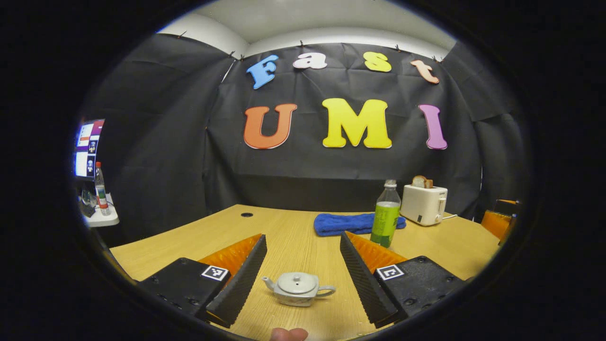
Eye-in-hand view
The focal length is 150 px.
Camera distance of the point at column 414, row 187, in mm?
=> 470
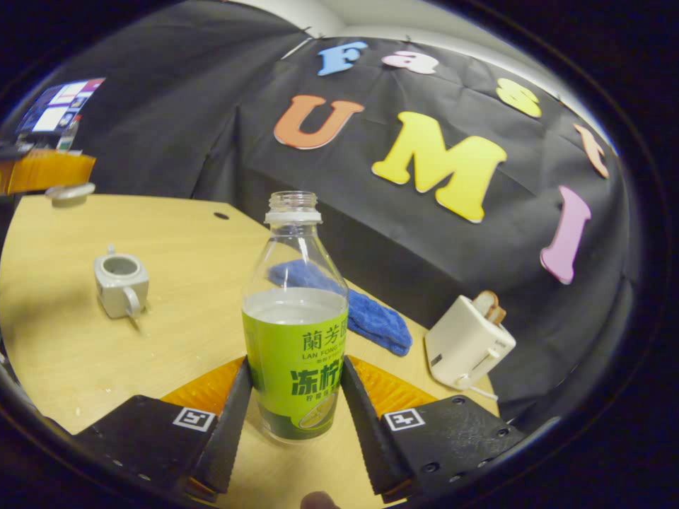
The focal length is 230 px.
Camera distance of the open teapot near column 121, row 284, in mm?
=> 153
